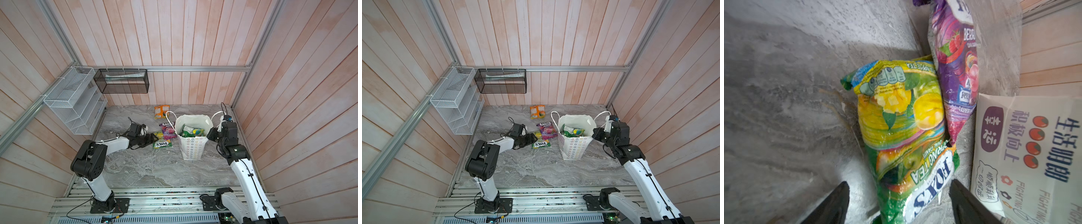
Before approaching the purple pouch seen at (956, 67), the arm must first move 5.4 cm to the right and 7.1 cm up.
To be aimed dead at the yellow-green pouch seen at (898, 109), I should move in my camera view up.
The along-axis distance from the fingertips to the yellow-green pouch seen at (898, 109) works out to 2.2 cm.
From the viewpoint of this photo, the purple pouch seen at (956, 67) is 12.0 cm away.
